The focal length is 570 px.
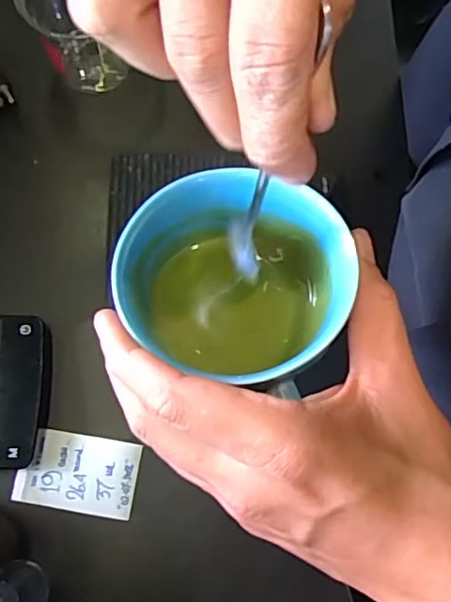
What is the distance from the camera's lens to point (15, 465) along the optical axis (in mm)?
398

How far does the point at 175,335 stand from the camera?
0.865ft

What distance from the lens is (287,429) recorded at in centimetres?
18.7

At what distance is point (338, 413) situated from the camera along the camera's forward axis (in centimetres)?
20.0

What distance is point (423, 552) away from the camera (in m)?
0.196

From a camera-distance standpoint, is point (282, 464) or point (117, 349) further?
point (117, 349)

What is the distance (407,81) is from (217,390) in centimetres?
38.2

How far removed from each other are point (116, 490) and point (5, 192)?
27.1 cm

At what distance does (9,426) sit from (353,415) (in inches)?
11.63

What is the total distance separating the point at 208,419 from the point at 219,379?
0.017m

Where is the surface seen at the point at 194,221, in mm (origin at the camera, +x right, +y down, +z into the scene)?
(-14, -35, 258)

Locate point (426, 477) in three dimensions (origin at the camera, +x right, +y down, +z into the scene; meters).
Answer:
(0.071, 0.063, 0.199)

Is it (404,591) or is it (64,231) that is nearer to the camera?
(404,591)

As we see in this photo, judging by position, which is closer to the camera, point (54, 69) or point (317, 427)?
point (317, 427)

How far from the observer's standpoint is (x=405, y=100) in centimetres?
49.6

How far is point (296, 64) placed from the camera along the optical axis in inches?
5.42

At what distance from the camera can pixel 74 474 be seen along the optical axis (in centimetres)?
41.3

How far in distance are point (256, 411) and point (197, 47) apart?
110mm

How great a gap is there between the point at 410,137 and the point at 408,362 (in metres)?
0.339

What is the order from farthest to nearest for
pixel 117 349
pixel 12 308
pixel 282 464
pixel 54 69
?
1. pixel 54 69
2. pixel 12 308
3. pixel 117 349
4. pixel 282 464

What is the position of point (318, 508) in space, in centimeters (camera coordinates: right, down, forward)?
(3.2, 7.1, 19.0)

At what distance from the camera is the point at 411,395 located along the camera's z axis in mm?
213

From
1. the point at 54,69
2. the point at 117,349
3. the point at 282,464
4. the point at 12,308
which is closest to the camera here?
the point at 282,464
